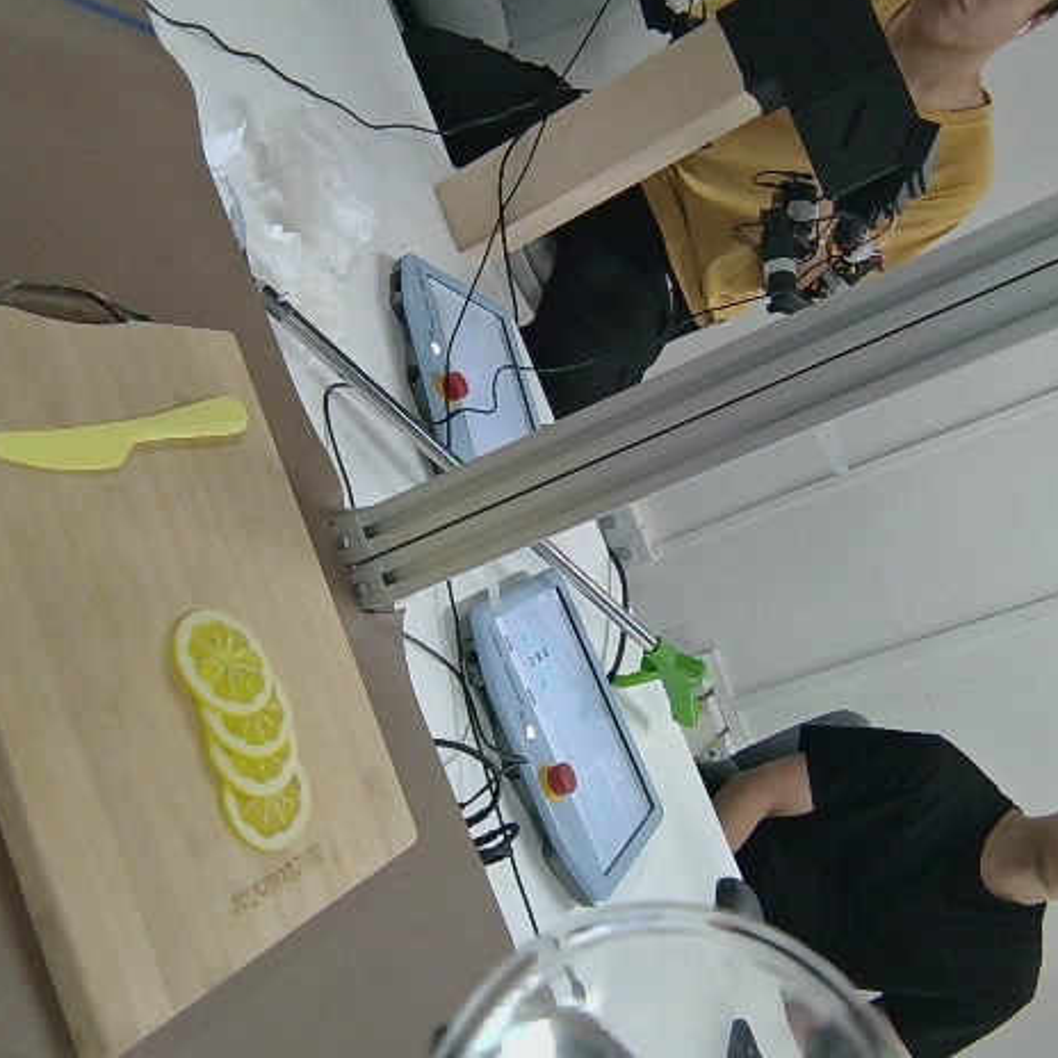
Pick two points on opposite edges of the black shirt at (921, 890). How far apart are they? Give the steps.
Real size ≈ 43.4 cm
Edge pixels: (813, 788), (1032, 994)
Size in the image = √((1032 − 813)² + (994 − 788)²) = 301 px
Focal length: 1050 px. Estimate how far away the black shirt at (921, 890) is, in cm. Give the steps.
Depth = focal length × real size ÷ size in the image = 1050 × 43.4 ÷ 301 = 151.4 cm
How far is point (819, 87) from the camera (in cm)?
113.7
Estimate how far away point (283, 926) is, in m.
0.511
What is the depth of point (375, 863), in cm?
58.4
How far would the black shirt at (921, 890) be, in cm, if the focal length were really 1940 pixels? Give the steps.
Depth = focal length × real size ÷ size in the image = 1940 × 43.4 ÷ 301 = 279.7 cm
